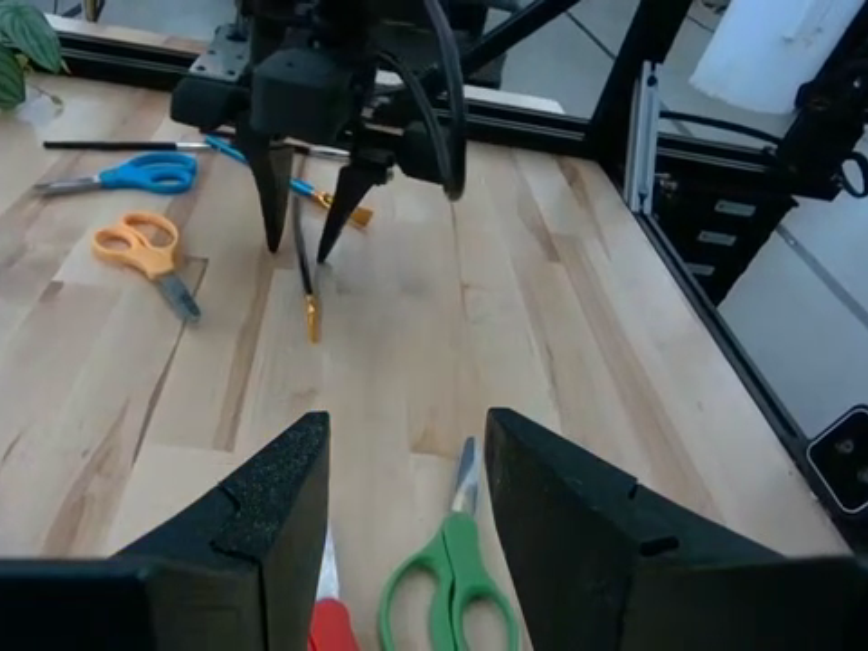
distance from camera to the brush at (308,297)?
A. 19 cm B. 38 cm
B
Quick one: lateral offset from the jaws to the brush at (308,297)?
A. left by 4 cm B. right by 4 cm
A
